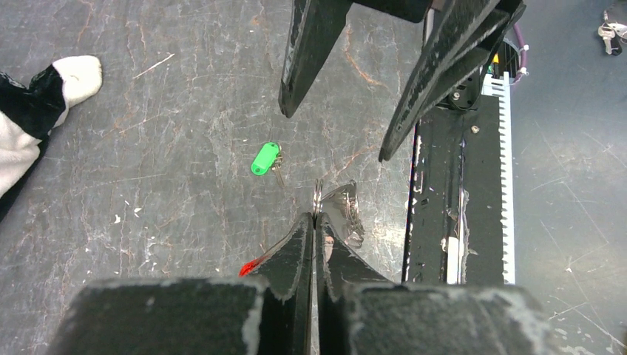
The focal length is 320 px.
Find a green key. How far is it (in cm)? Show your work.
Pixel: (266, 157)
Opposite edges: (256, 175), (274, 143)
Apparent size = √((274 - 256)² + (175 - 143)²) = 37 px
Actual size ≈ 4.8 cm
Distance from the camera = focal length · actual size / apparent size = 320 · 4.8 / 37 = 41.5 cm
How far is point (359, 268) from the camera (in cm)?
8.4
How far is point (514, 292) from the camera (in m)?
0.032
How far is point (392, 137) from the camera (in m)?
0.134
